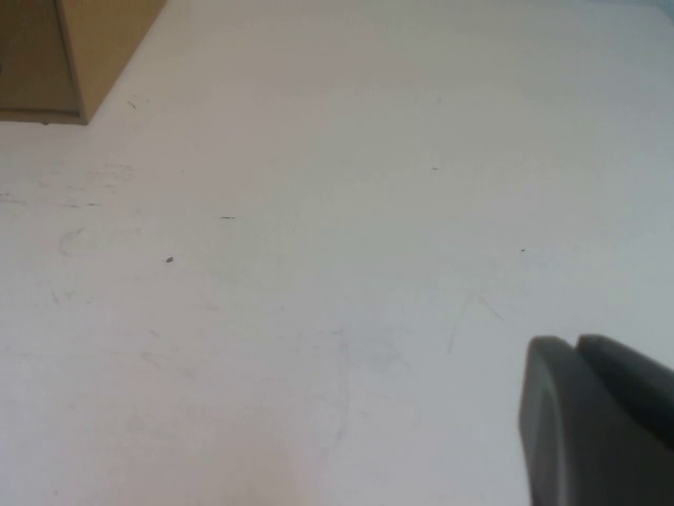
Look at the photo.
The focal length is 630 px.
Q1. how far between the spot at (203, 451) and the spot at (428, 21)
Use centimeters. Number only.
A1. 51.3

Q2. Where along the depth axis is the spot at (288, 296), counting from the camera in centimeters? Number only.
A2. 32.3

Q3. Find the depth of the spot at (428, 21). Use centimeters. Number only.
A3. 63.2

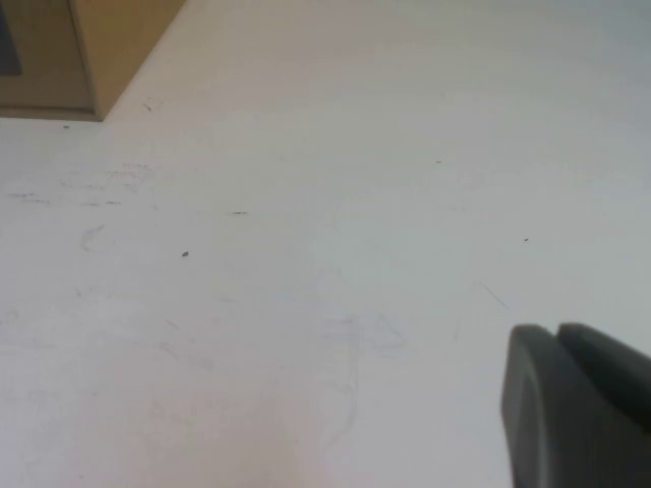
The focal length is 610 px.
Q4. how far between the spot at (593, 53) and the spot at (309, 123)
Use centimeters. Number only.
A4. 29.1

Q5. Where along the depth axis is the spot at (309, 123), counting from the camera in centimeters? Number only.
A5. 46.2

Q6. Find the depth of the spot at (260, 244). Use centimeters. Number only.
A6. 35.2

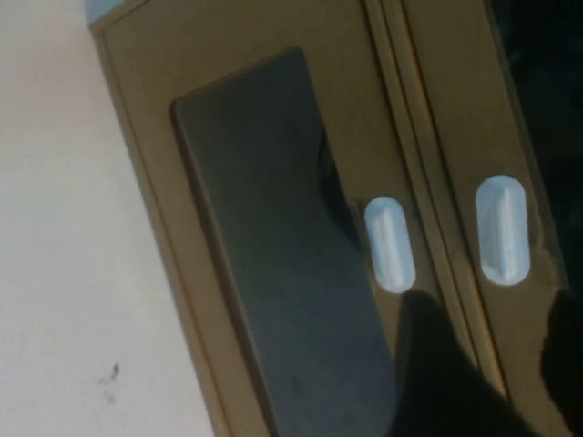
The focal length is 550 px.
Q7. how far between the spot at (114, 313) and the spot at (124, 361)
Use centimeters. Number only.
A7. 2.3

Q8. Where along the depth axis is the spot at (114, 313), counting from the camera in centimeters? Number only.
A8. 25.7

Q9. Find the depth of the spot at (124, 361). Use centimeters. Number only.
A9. 25.6

